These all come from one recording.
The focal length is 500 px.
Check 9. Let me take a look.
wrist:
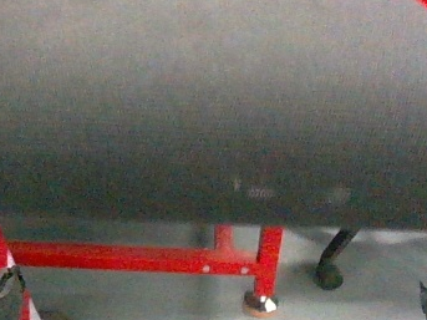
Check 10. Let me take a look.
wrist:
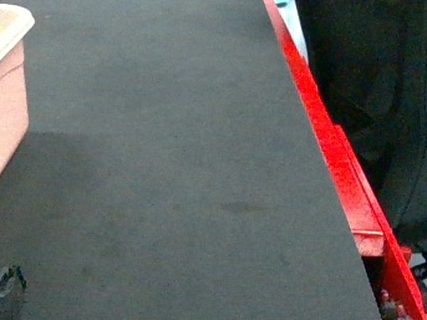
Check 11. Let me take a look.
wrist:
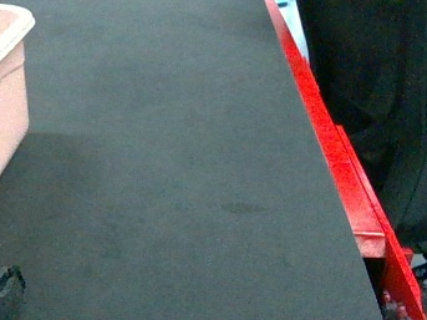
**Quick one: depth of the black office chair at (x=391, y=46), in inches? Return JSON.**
{"result_in": 36.3}

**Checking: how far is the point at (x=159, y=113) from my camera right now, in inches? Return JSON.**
{"result_in": 26.3}

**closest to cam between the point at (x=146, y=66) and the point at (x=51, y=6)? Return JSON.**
{"result": "point at (x=146, y=66)"}

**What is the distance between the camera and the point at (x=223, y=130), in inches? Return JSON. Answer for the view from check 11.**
{"result_in": 25.0}

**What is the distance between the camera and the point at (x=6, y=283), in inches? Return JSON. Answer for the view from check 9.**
{"result_in": 3.7}

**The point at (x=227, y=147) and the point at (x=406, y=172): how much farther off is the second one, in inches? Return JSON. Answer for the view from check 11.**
{"result_in": 18.2}

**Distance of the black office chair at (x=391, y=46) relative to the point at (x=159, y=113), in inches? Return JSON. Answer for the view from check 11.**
{"result_in": 19.1}

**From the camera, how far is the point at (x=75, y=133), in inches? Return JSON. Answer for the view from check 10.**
{"result_in": 23.9}

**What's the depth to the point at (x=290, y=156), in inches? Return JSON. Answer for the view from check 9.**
{"result_in": 8.9}

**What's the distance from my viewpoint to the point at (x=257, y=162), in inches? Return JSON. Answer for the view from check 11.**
{"result_in": 22.4}

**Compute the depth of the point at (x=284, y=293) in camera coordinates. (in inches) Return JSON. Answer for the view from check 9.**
{"result_in": 47.5}

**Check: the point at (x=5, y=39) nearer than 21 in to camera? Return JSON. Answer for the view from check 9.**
{"result": true}

